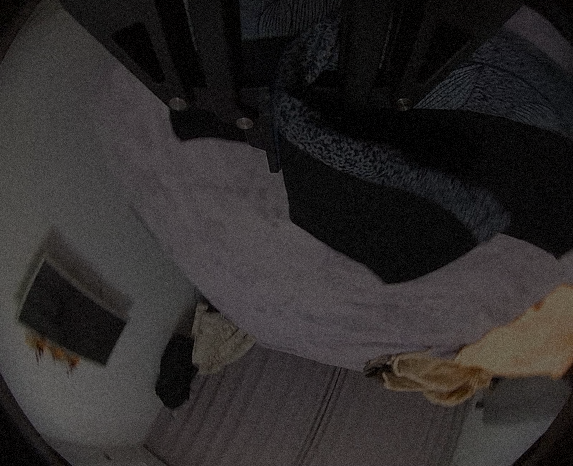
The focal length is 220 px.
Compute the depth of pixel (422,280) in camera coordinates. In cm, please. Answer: 29.6 centimetres
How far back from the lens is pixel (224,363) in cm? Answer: 163.2 centimetres
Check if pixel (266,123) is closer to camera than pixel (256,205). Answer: yes
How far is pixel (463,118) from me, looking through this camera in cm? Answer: 11.1 centimetres
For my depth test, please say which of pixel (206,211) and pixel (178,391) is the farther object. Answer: pixel (178,391)
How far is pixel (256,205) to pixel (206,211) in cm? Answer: 9.9 centimetres
